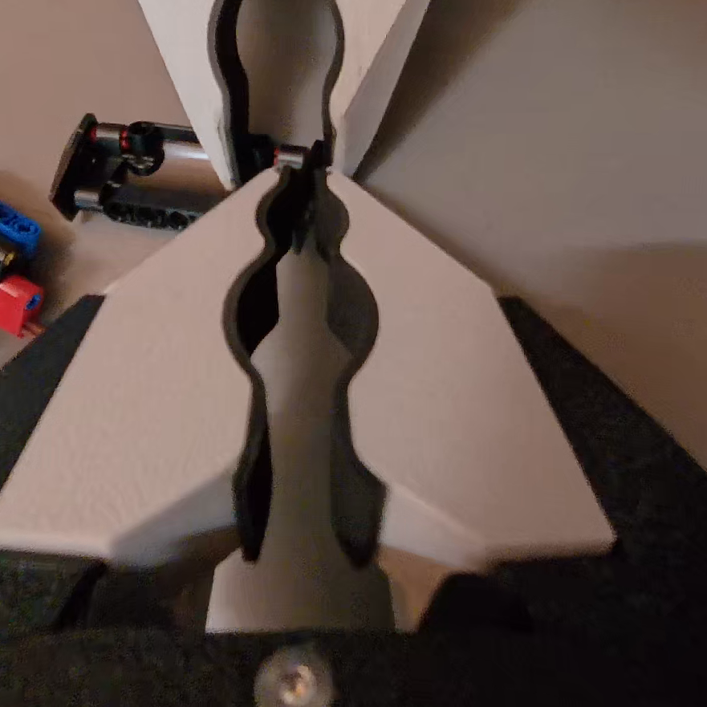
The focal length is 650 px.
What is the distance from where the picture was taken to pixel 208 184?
159mm

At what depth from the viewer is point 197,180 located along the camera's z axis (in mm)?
160

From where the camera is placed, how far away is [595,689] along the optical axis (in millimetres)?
57

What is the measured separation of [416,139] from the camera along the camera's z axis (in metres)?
0.160

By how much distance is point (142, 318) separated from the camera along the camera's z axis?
0.091 meters
